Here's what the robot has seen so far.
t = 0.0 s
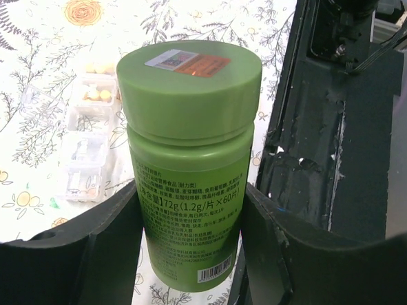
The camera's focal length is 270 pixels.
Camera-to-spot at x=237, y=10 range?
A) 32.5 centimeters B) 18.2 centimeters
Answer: A) 32.5 centimeters
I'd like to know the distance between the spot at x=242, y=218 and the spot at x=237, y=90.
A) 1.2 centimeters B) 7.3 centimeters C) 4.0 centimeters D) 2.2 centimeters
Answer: B) 7.3 centimeters
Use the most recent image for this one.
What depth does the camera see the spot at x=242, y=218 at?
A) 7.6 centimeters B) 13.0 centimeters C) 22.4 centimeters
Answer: B) 13.0 centimeters
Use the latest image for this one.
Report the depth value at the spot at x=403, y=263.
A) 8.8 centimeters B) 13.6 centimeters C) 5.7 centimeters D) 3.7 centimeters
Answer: D) 3.7 centimeters
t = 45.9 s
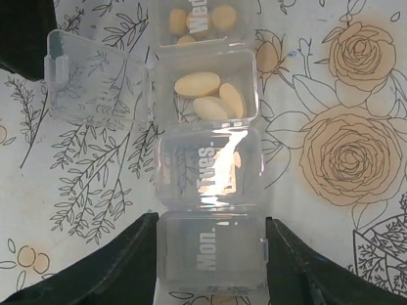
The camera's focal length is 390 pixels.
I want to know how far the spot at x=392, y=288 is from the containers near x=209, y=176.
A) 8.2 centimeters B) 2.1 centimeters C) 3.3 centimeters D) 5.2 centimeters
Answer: A) 8.2 centimeters
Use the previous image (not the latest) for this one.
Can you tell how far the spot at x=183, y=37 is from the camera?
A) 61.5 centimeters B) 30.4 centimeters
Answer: B) 30.4 centimeters
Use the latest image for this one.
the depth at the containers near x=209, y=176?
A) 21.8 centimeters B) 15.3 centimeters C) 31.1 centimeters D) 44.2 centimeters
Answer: B) 15.3 centimeters
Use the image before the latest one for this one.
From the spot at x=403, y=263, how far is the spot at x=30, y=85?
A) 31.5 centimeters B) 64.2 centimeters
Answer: A) 31.5 centimeters
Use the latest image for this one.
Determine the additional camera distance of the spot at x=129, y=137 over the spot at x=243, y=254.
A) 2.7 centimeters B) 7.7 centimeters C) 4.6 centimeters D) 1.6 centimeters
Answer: A) 2.7 centimeters
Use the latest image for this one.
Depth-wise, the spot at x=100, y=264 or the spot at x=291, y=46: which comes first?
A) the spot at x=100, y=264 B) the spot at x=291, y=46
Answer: A) the spot at x=100, y=264
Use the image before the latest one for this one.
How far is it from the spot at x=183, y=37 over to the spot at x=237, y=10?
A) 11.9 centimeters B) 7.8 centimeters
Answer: B) 7.8 centimeters
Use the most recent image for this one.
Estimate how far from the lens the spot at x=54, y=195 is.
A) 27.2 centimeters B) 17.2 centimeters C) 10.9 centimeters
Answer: B) 17.2 centimeters
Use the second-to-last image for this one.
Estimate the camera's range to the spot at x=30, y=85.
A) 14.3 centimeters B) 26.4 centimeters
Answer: B) 26.4 centimeters
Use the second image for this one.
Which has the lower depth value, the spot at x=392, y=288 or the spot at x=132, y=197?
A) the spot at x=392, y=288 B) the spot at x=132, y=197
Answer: A) the spot at x=392, y=288
